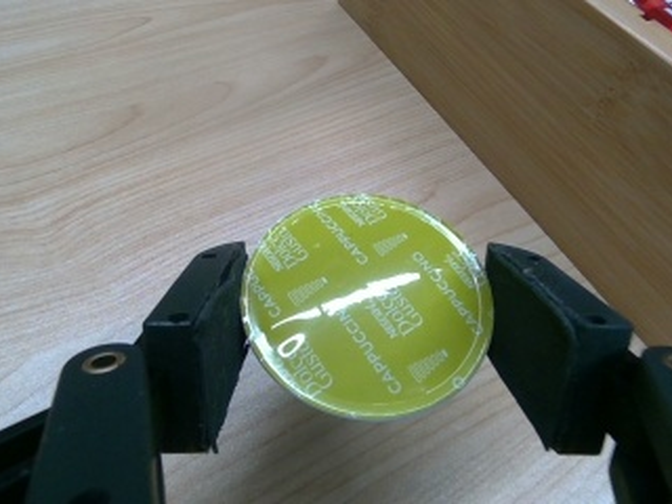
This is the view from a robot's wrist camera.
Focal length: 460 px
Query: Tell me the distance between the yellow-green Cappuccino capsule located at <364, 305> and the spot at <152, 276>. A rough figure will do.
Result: 10 centimetres
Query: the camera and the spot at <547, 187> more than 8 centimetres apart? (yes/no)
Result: yes
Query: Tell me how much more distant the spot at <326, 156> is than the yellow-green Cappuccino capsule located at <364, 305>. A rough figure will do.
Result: 11 centimetres
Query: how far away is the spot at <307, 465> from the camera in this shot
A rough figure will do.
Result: 13 centimetres
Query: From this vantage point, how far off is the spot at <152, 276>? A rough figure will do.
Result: 15 centimetres
